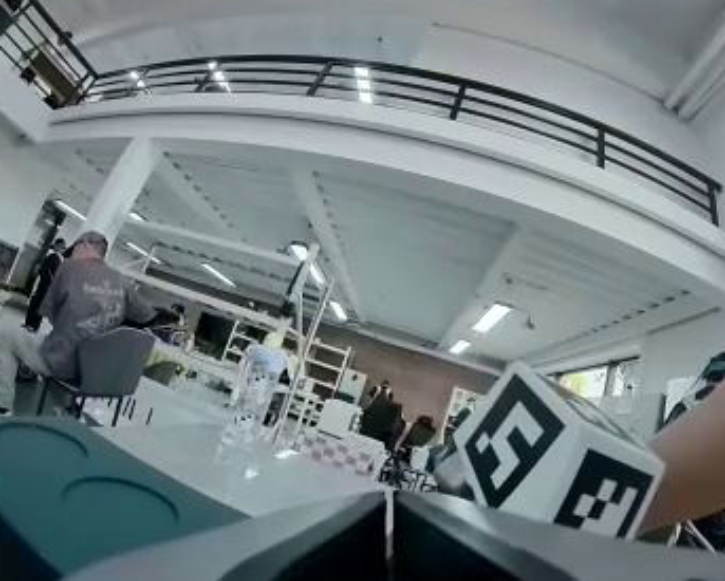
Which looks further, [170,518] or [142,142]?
[142,142]

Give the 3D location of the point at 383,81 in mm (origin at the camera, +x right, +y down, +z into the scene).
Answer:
(164, -1917, 2698)

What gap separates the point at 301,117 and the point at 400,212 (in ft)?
4.153

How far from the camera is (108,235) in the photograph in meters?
2.478

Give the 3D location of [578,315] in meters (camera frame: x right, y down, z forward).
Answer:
(2.703, 0.260, 3.497)

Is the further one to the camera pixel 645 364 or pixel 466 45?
pixel 466 45

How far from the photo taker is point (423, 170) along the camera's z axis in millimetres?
2078

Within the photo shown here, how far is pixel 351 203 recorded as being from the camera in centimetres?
325.9

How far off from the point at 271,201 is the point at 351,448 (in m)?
2.948

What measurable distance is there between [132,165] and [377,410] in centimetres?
346.9

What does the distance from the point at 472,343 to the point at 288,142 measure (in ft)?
13.915

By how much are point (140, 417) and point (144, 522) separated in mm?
3554

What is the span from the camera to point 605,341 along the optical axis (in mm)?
3385

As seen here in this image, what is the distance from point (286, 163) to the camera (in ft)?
8.104

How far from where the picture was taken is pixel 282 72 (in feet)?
9.577

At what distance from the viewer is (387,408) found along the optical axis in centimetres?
339.0

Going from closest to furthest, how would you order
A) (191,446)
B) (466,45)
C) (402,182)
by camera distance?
(191,446) → (402,182) → (466,45)

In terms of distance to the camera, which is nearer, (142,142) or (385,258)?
(142,142)

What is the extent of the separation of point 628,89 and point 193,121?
445.9 centimetres

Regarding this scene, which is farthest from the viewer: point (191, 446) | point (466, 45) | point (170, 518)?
point (466, 45)

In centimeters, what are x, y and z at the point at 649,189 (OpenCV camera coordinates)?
(245.2, -97.3, 214.0)

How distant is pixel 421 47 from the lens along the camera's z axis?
3.020 m

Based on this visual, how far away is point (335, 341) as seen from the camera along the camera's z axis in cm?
567.3
